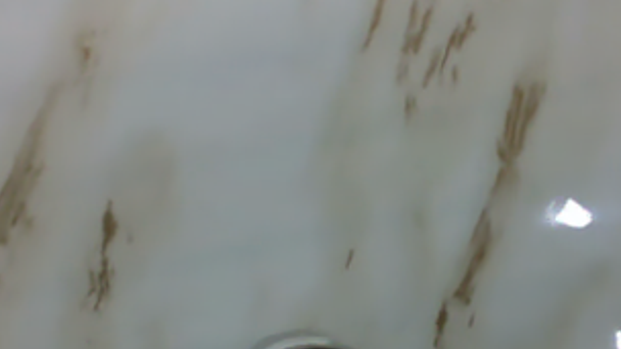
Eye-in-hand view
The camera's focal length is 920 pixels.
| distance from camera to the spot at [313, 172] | 39.4 cm |
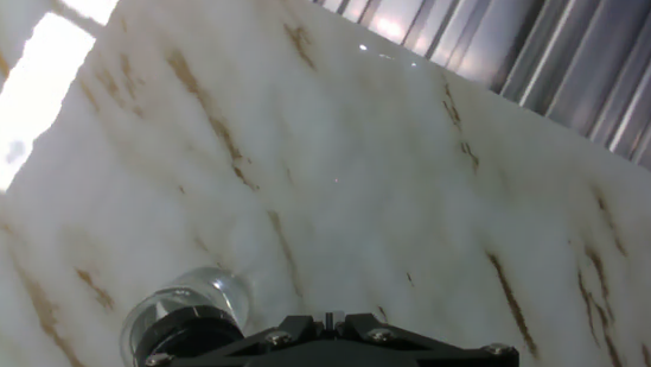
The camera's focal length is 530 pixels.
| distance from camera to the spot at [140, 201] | 43.5 cm |
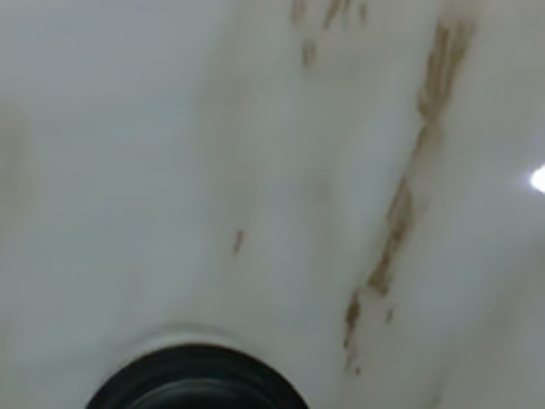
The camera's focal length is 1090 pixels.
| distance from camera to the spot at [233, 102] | 38.1 cm |
